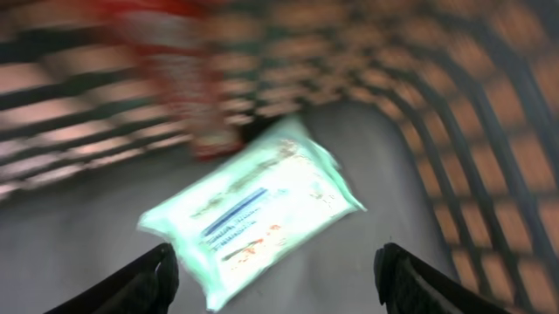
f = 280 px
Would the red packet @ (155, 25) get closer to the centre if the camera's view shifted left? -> yes
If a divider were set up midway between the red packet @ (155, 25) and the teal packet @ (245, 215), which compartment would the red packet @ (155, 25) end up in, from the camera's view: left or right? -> left
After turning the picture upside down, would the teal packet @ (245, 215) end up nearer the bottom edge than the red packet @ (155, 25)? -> no
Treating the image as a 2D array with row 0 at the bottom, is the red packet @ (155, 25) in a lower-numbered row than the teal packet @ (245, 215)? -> no
